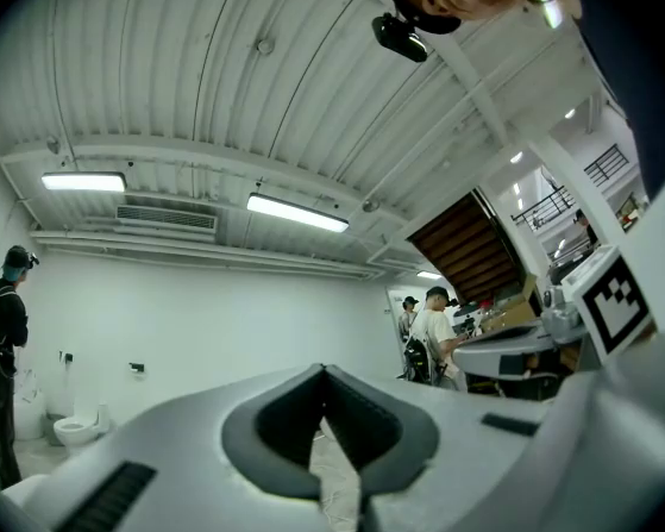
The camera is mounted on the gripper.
Between point x=164, y=313 and point x=409, y=243, the lens is nearest to point x=164, y=313.
Of point x=223, y=254 and point x=362, y=110, nearest the camera position is point x=362, y=110.
Point x=217, y=269 is farther from the camera than point x=477, y=173 by sixty-five centimetres.
The real-world distance between point x=164, y=313 and point x=440, y=325 is approximately two hundred ninety-three centimetres.
The distance between the camera and point x=440, y=325 comes out to one hundred eleven centimetres.
